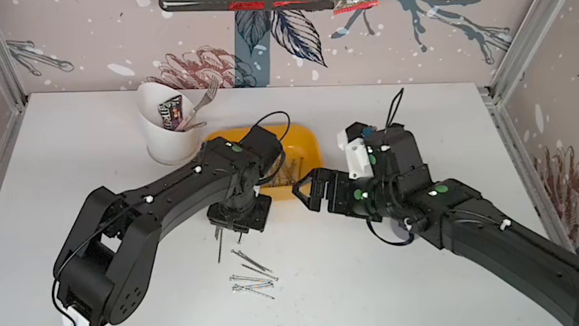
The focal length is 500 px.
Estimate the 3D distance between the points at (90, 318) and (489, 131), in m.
1.00
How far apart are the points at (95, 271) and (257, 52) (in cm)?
78.1
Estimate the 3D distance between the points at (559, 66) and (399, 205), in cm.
67.6
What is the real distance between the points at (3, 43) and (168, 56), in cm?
37.8
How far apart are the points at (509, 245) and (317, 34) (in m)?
0.74
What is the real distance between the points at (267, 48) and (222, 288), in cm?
57.5
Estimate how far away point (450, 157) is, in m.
1.11
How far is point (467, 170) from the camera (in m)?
1.09
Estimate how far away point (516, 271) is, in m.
0.52
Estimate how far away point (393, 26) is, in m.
1.17
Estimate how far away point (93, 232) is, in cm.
55.2
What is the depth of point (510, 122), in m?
1.24
